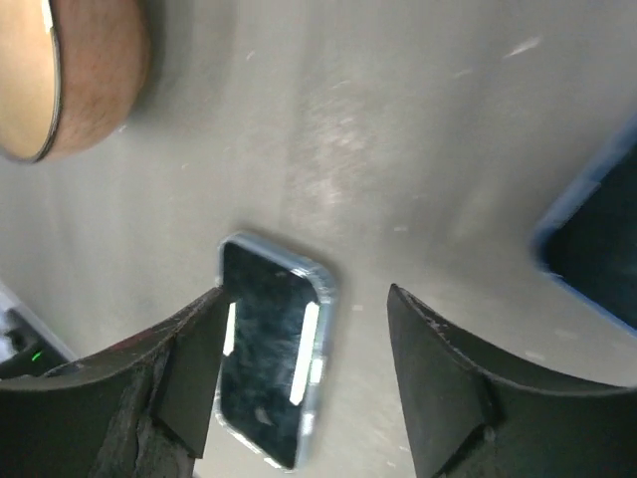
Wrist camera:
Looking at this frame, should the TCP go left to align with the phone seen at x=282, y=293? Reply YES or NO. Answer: YES.
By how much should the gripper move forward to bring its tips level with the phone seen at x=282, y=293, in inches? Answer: 1.2 in.
